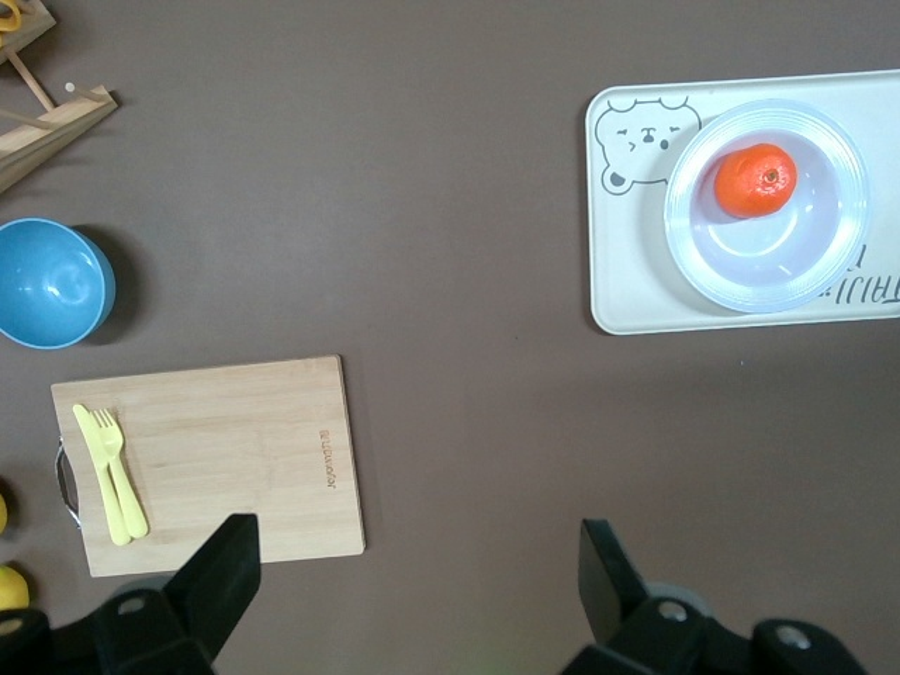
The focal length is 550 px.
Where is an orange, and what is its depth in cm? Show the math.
Position in the image: (757, 176)
Endpoints: (746, 149), (765, 214)
Apparent size = √((765 - 746)² + (214 - 149)²) = 68 px
Real size ≈ 6.7 cm
Distance from the camera = focal length × real size / apparent size = 550 × 6.7 / 68 = 54.2 cm
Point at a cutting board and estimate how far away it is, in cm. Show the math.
Position in the image: (232, 439)
Endpoints: (75, 481), (352, 454)
Apparent size = √((352 - 75)² + (481 - 454)²) = 278 px
Real size ≈ 32.6 cm
Distance from the camera = focal length × real size / apparent size = 550 × 32.6 / 278 = 64.5 cm
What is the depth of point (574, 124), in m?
0.590
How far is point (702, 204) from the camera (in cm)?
59.8
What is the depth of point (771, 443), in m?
0.639
